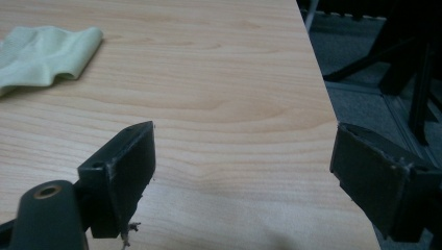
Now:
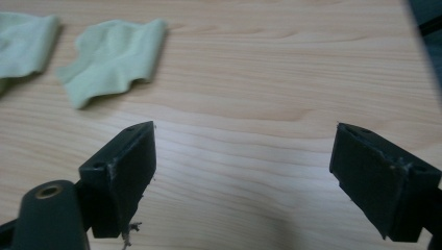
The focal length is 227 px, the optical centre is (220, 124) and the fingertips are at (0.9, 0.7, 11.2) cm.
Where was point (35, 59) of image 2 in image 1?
out of view
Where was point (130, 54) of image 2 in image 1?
[60, 54]
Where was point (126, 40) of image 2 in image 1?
[57, 43]
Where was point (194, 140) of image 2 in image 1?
[115, 125]
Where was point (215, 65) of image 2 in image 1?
[145, 67]
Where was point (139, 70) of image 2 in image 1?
[66, 65]
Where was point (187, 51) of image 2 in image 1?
[119, 56]
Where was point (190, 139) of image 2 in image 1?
[111, 125]
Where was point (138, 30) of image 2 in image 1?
[71, 36]
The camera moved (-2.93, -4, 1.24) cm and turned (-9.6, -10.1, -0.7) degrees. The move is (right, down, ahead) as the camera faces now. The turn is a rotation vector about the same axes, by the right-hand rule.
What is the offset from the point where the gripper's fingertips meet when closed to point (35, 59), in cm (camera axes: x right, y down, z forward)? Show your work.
In image 1: out of view, so can't triangulate
Depth by eye ≈ 21.7 cm
Right of the camera = (x − centre x) × depth / focal length = (35 − 220) × 21.7 / 227 = -17.7 cm
Down from the camera = (y − centre y) × depth / focal length = (59 − 124) × 21.7 / 227 = -6.2 cm
From the fingertips = (right, down, depth) − fingertips = (-17.7, -6.2, 21.7) − (0.9, 0.7, 11.2) = (-18.6, -6.9, 10.5) cm
Would the fingertips close on that exact spot? no
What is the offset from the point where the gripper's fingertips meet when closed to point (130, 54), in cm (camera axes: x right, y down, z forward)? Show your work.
In image 1: (60, 54)
Lens distortion: small
Corrected for the turn = (60, 54) rotated by (9.6, 10.1, 0.7) degrees = (107, 18)
Parallax in y = 18 − 54 = -36 px
Pixels from centre = 18 − 124 = -106 px
Depth = (focal length × move down − pixels from centre × move ahead) / parallax = (227 × (-4) − (-106) × 1.24) / (-36) = (-908 − (-131.44)) / (-36) = -776.56 / (-36) = 21.6 cm
Right of the camera = (x − centre x) × depth / focal length = (130 − 220) × 21.6 / 227 = -8.6 cm
Down from the camera = (y − centre y) × depth / focal length = (54 − 124) × 21.6 / 227 = -6.7 cm
From the fingertips = (right, down, depth) − fingertips = (-8.6, -6.7, 21.6) − (0.9, 0.7, 11.2) = (-9.5, -7.4, 10.4) cm
Would the fingertips close on that exact spot? no
